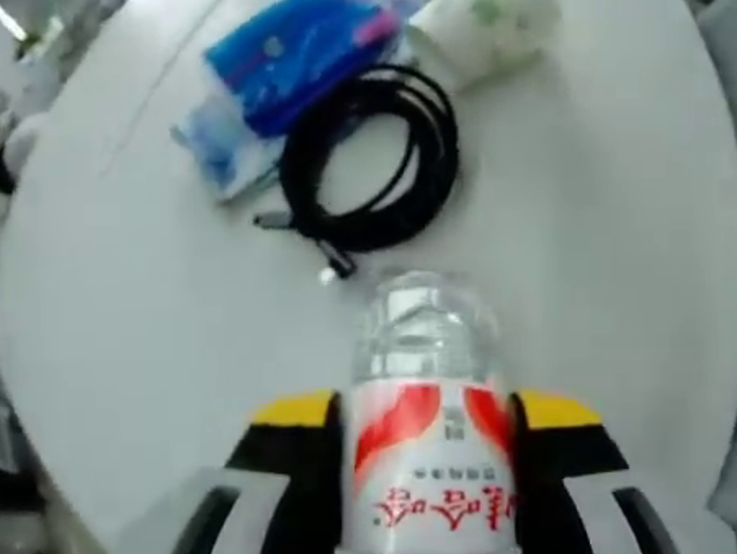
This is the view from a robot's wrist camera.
Prompt: Quick one: pixel (700, 399) nearer the lens than the red-and-white label near (432, 478)? Answer yes or no.
Response: no

Prompt: Quick one: the round white table near (603, 241) nearer the lens than pixel (208, 272)? Answer yes or no.
Response: yes

Prompt: Quick one: pixel (322, 437) nearer the lens than pixel (152, 242)? Answer yes or no.
Response: yes

